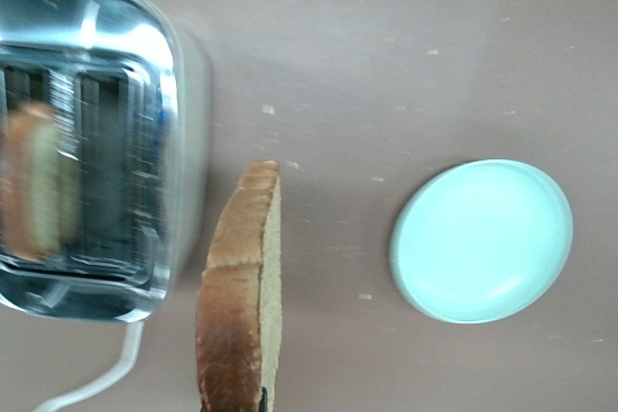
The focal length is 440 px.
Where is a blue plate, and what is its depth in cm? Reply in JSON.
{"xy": [481, 239], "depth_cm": 51.0}
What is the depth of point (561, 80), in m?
0.46
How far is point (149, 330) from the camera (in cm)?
55.8
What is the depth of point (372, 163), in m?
0.49
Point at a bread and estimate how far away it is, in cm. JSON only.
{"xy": [36, 180], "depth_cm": 29.3}
